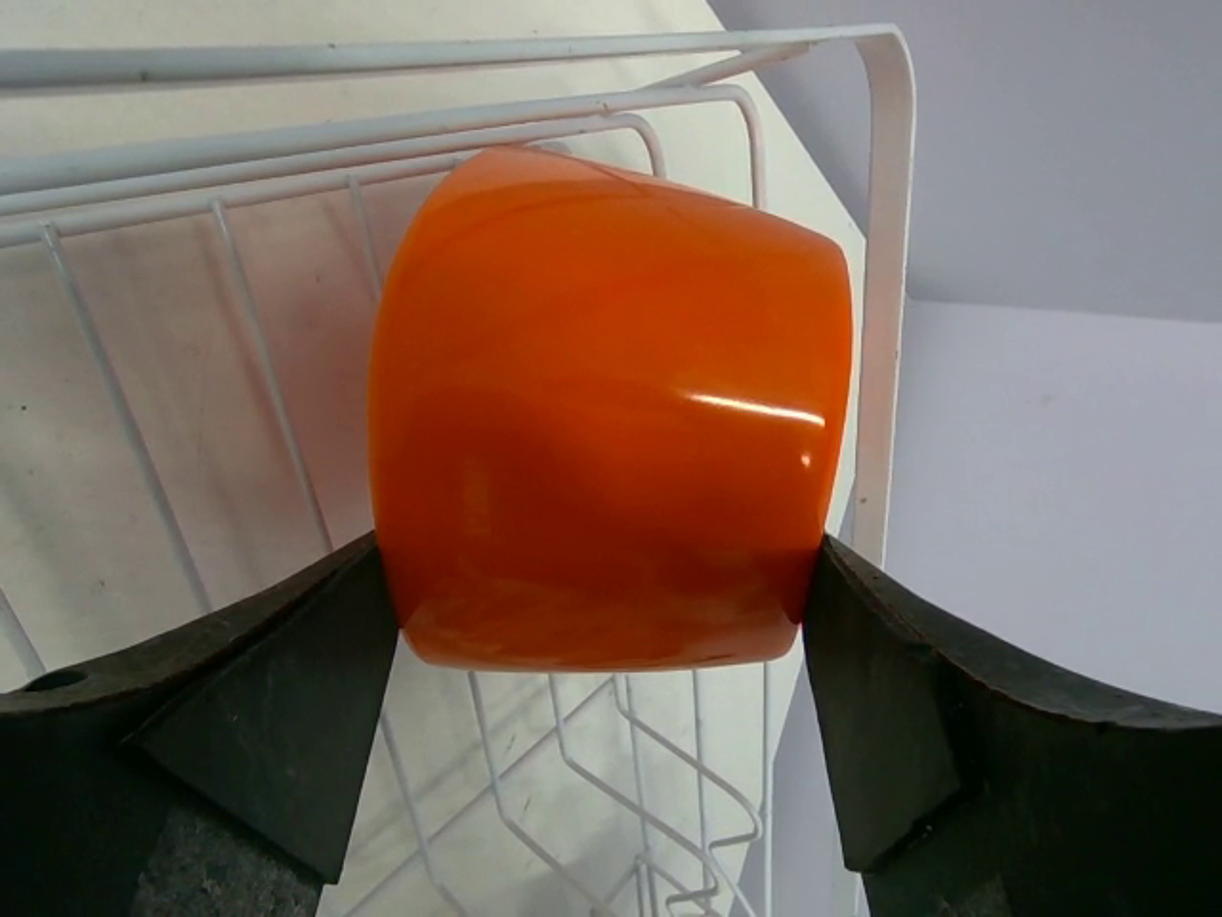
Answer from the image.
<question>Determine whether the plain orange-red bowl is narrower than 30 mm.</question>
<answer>no</answer>
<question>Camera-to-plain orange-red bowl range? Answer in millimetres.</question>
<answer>approximately 108 mm</answer>
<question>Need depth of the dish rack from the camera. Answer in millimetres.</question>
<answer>approximately 152 mm</answer>
